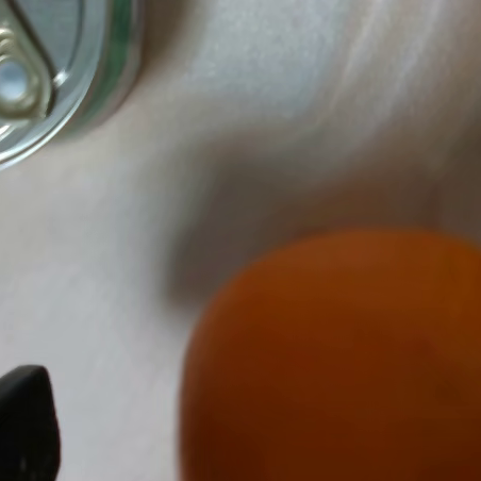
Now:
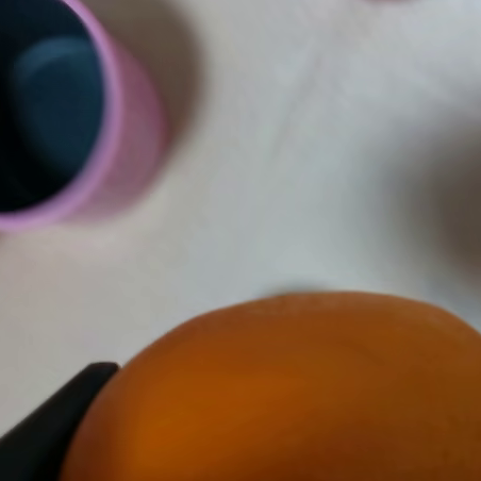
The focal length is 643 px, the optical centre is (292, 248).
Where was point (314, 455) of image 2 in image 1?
moved
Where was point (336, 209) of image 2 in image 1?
out of view
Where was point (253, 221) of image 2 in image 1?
out of view
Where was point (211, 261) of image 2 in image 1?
out of view
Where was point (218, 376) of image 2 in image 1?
moved
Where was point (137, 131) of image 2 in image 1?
out of view
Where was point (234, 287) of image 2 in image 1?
out of view
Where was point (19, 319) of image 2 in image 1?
out of view
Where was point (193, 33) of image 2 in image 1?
out of view
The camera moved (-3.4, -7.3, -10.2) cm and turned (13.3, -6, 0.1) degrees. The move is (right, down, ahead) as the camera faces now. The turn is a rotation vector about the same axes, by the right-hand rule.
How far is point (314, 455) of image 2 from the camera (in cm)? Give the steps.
Same point in image 1: it moved, so can't triangulate
Estimated depth ≈ 7.5 cm
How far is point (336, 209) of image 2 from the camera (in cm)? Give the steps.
Same point in image 1: out of view, so can't triangulate
Estimated depth ≈ 26.1 cm
